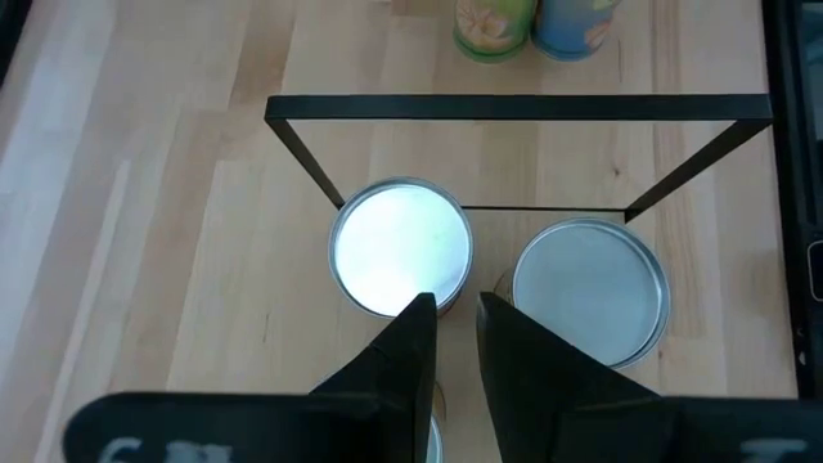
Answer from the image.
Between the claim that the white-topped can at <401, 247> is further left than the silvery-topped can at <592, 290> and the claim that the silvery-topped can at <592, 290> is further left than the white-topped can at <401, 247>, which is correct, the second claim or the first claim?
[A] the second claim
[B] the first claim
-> [B]
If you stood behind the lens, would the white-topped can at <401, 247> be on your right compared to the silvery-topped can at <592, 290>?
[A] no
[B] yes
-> [A]
